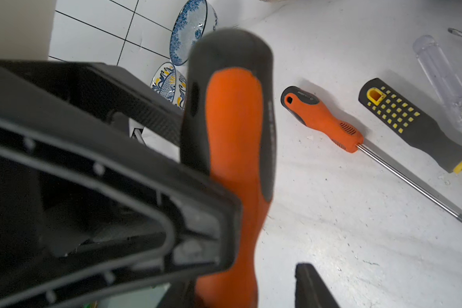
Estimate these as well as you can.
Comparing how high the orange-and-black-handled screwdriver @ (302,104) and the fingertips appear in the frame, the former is higher.
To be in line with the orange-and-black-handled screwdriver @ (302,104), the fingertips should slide 6cm to the right.
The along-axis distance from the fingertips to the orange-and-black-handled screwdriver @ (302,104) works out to 20cm.
